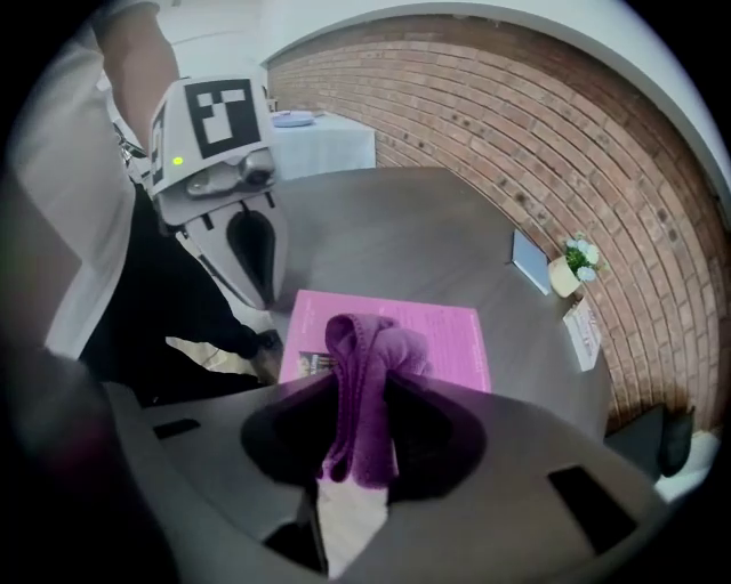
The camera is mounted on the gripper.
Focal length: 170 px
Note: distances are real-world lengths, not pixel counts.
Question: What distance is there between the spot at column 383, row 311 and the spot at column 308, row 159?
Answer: About 37.2 inches

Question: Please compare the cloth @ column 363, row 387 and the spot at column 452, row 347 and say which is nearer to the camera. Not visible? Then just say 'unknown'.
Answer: The cloth @ column 363, row 387

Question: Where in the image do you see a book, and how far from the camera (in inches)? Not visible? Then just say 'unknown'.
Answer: column 452, row 342, 7.5 inches

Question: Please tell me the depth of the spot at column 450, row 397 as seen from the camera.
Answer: About 2.3 inches

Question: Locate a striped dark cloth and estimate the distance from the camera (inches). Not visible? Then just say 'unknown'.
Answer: unknown

